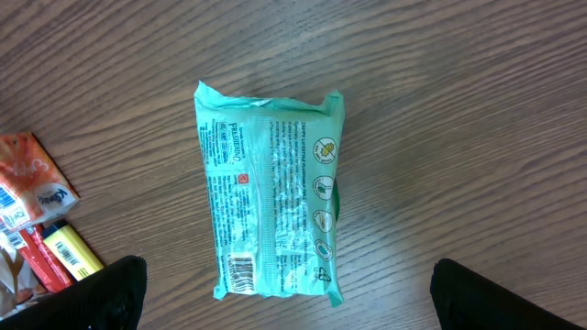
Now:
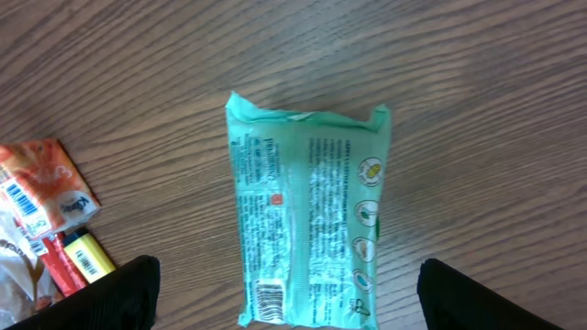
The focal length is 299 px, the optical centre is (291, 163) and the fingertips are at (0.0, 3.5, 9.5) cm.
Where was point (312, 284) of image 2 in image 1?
[278, 255]
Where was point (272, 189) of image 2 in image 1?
[239, 169]
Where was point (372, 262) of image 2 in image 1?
[330, 232]
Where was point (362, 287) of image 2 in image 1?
[323, 255]
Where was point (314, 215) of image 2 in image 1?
[278, 192]
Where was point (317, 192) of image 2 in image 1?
[279, 170]
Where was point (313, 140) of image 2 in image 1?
[272, 123]
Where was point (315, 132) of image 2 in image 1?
[274, 116]
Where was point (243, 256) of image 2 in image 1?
[215, 232]
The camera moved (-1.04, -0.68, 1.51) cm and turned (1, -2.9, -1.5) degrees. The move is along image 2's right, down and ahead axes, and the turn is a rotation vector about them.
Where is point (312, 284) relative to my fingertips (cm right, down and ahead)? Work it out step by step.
Match in image 1: (278, 255)
Lens distortion: small
With the camera's turn undone = (278, 255) rotated by (-1, 2.9, 1.5) degrees = (291, 260)
Parallax in y = 260 - 284 = -24 px
Pixels from centre = 260 - 163 = 97 px
Depth = (focal length * move down - pixels from centre * move ahead) / parallax = (299 * (-0.68) - 97 * 1.51) / (-24) = (-203.32 - 146.47) / (-24) = -349.79 / (-24) = 14.6 cm
Right of the camera = (x - centre x) * depth / focal length = (312 - 291) * 14.6 / 299 = 1.0 cm
Down from the camera = (y - centre y) * depth / focal length = (284 - 163) * 14.6 / 299 = 5.9 cm
Offset = (right, down, depth) - fingertips = (1.0, 5.9, 14.6) - (0.0, 3.5, 9.5) = (1.0, 2.4, 5.1) cm
Between the fingers? no
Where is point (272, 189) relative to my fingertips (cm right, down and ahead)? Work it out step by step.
Match in image 1: (239, 169)
Lens distortion: small
With the camera's turn undone = (239, 169) rotated by (-1, 2.9, 1.5) degrees = (254, 173)
Parallax in x = 254 - 272 = -18 px
Pixels from centre = 254 - 291 = -37 px
Depth = (focal length * move right - pixels from centre * move ahead) / parallax = (299 * (-1.04) - (-37) * 1.51) / (-18) = (-310.96 - (-55.87)) / (-18) = -255.09 / (-18) = 14.2 cm
Right of the camera = (x - centre x) * depth / focal length = (272 - 291) * 14.2 / 299 = -0.9 cm
Down from the camera = (y - centre y) * depth / focal length = (189 - 163) * 14.2 / 299 = 1.2 cm
Offset = (right, down, depth) - fingertips = (-0.9, 1.2, 14.2) - (0.0, 3.5, 9.5) = (-0.9, -2.3, 4.7) cm
Between the fingers? no
